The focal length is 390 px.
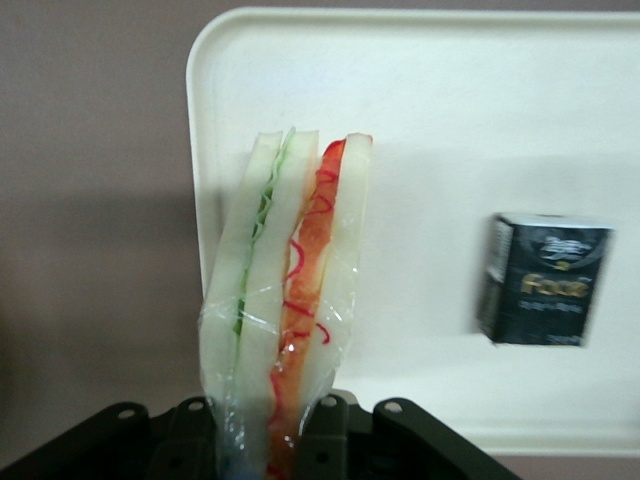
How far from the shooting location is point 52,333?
25.1 cm

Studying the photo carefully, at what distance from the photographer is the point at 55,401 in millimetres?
266

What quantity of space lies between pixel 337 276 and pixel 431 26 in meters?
0.152

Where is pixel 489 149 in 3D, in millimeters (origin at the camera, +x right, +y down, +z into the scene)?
(93, -53, 215)

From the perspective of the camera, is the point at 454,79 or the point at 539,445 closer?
the point at 454,79

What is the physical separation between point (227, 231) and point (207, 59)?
0.119 m

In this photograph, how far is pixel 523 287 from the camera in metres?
0.212

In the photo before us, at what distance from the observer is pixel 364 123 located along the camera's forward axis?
211 mm

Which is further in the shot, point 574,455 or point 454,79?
point 574,455

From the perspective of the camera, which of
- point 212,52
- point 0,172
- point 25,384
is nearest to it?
point 212,52

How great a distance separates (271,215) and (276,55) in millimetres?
113

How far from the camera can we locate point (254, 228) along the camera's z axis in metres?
0.130

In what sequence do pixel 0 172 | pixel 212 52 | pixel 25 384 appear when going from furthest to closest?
pixel 25 384
pixel 0 172
pixel 212 52

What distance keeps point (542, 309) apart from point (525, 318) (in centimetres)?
1.0

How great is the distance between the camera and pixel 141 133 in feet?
0.705

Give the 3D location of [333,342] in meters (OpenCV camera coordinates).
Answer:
(0.003, 0.030, 0.119)

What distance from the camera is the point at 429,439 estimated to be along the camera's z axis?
0.323ft

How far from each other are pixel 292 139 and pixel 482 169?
0.119 m

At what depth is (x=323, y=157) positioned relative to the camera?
153mm

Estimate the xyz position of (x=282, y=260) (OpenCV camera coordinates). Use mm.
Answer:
(-13, 5, 121)

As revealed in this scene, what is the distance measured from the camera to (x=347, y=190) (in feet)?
0.459

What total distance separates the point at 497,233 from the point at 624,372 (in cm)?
13.9
